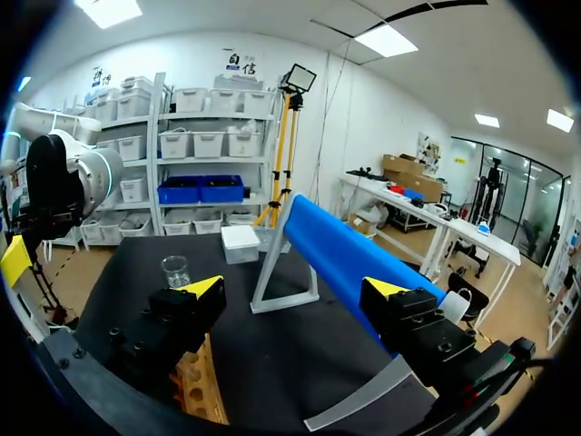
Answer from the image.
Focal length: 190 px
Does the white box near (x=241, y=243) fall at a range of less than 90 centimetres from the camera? Yep.
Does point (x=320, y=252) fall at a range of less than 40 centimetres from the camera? Yep.
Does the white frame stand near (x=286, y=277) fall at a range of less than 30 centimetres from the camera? Nope.
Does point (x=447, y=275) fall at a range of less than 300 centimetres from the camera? Yep.
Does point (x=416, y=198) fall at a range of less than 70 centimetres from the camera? Nope.
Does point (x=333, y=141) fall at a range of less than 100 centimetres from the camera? Nope.
